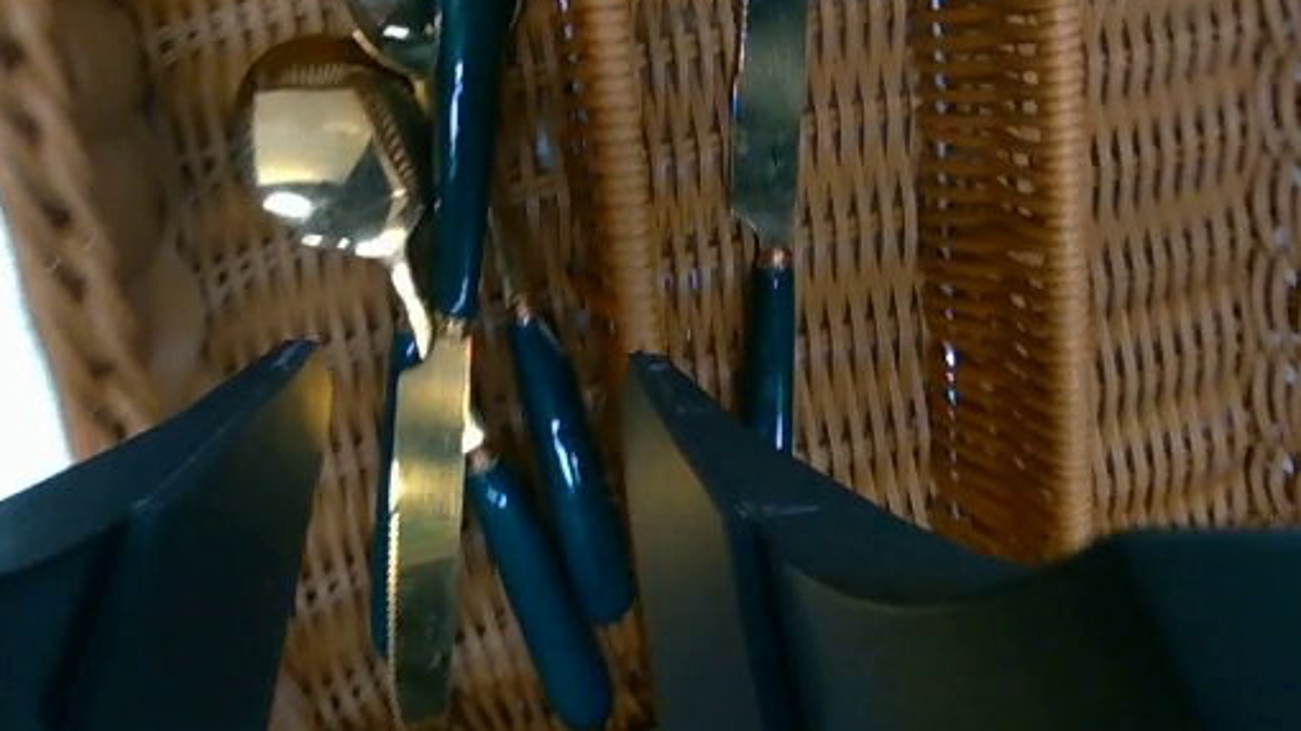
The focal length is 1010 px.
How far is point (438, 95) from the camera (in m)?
0.206
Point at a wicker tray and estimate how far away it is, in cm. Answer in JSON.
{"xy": [1064, 233], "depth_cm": 19.6}
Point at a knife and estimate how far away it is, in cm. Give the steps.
Position in the image: (770, 93)
Edges: (734, 92), (805, 94)
Size in the image = sqrt((805 - 734)**2 + (94 - 92)**2) = 71 px
Real size ~ 1.7 cm
Depth = focal length * real size / size in the image = 1010 * 1.7 / 71 = 24.2 cm
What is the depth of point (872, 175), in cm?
24.1
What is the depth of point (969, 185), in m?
0.226
